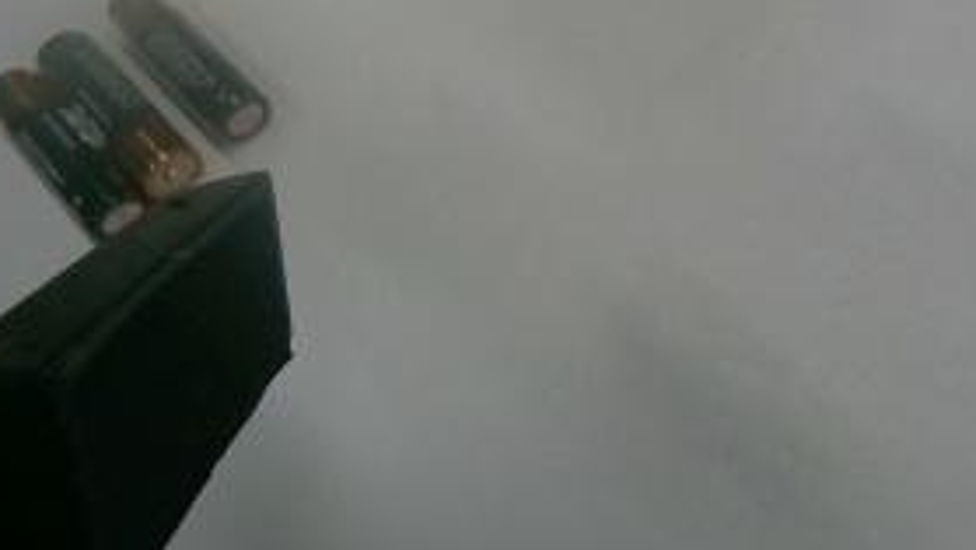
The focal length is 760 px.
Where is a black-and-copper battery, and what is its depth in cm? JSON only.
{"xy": [190, 68], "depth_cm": 18.6}
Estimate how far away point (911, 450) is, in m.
0.154
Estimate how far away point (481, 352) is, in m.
0.164
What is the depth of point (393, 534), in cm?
15.0
